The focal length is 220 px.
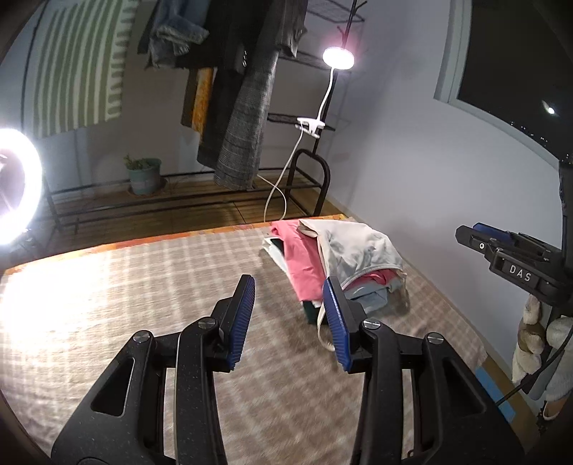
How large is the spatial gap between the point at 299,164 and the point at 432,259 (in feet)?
3.674

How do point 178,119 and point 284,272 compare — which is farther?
point 178,119

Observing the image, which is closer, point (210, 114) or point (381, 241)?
point (381, 241)

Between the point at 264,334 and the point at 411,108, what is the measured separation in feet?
3.789

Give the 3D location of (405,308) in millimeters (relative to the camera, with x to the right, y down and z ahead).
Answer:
(286, 191, 448)

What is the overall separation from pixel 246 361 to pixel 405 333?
0.333 meters

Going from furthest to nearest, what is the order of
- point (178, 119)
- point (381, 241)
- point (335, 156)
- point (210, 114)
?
point (335, 156) > point (178, 119) > point (210, 114) > point (381, 241)

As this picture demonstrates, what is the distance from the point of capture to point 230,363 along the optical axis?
0.067 metres

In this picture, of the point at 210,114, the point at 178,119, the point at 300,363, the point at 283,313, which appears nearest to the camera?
the point at 300,363

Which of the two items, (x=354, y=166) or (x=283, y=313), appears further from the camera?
(x=354, y=166)

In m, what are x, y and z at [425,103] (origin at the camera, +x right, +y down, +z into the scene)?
(0.685, -0.611, 0.790)

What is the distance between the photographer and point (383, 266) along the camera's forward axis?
441mm

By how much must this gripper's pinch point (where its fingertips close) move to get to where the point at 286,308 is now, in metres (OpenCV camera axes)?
(0.001, 0.117, 0.269)

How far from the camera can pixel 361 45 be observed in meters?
0.953

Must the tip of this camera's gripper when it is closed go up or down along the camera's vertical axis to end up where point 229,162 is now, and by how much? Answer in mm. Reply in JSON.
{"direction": "up", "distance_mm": 251}

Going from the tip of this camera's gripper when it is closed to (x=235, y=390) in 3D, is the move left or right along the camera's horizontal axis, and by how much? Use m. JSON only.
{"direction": "left", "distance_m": 0.074}

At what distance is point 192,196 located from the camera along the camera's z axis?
0.837 metres

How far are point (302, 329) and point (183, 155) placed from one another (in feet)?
4.025

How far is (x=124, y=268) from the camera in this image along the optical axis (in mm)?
374

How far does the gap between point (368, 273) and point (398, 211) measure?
76.4cm

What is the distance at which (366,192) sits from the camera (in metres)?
1.199

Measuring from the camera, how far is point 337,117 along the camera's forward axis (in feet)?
4.087

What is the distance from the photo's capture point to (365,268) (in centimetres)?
43.0

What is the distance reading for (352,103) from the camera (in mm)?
1135

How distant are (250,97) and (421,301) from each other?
0.727 m

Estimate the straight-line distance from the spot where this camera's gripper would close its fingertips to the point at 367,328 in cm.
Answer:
6.4

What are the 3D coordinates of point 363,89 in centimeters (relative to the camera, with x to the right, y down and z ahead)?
(45.6, -81.9, 105.1)
